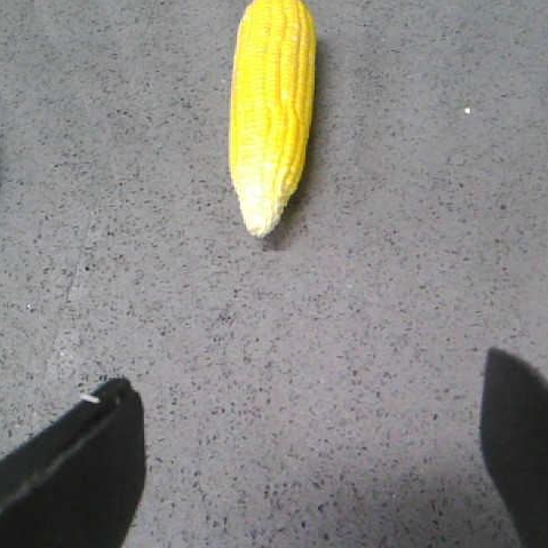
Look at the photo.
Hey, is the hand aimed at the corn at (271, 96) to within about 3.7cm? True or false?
false
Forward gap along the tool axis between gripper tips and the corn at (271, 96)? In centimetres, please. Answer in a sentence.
Along where the gripper points, the separation between its tips and the corn at (271, 96) is 23.1cm.
